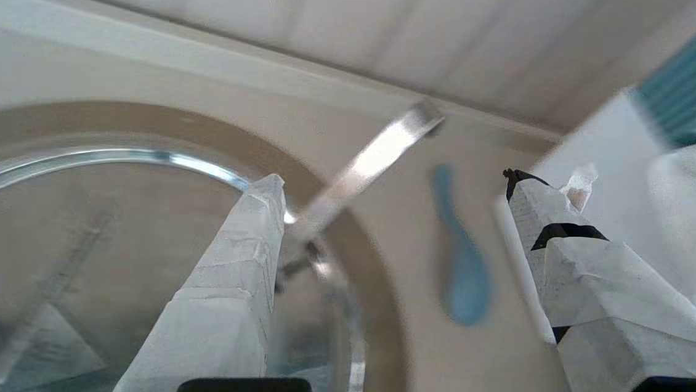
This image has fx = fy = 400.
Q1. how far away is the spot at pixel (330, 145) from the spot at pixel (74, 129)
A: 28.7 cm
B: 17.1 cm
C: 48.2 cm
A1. B

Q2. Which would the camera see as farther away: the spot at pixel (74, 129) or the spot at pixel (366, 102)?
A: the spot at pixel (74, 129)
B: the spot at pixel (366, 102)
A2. B

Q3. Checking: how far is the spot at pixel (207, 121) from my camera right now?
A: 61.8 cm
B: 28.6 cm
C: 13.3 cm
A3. B

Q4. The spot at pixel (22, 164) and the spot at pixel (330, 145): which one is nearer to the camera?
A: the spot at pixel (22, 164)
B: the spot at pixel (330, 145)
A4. A

